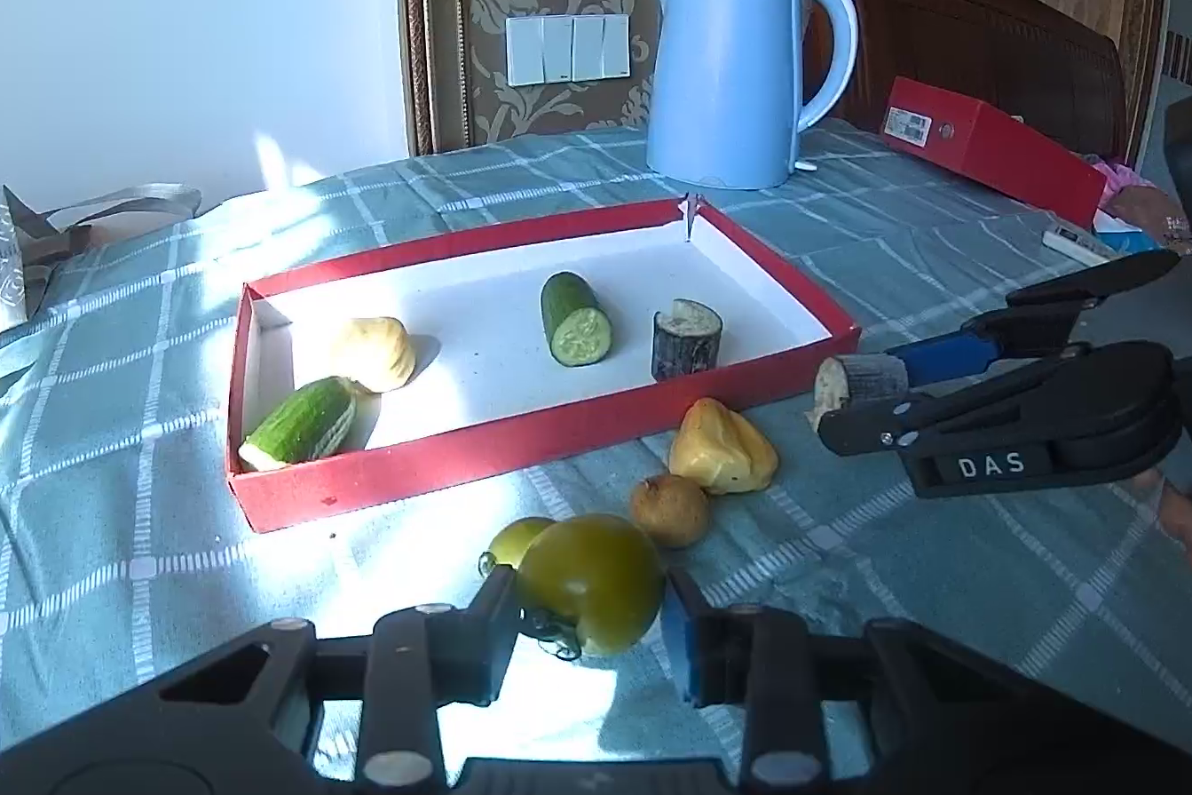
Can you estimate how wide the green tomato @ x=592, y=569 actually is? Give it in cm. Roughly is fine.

3 centimetres

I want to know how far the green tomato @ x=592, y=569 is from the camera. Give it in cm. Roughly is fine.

14 centimetres

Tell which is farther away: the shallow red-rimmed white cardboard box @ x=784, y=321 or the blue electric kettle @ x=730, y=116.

the blue electric kettle

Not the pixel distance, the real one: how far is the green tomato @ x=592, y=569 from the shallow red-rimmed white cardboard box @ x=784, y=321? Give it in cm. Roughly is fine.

29 centimetres

